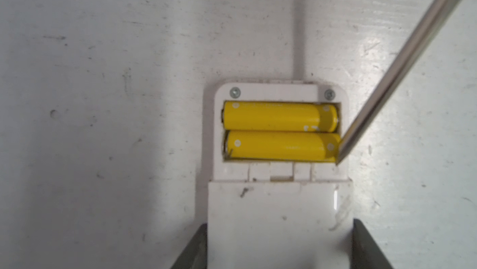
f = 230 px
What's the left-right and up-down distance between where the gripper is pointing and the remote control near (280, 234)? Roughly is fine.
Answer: 3 mm right, 17 mm up
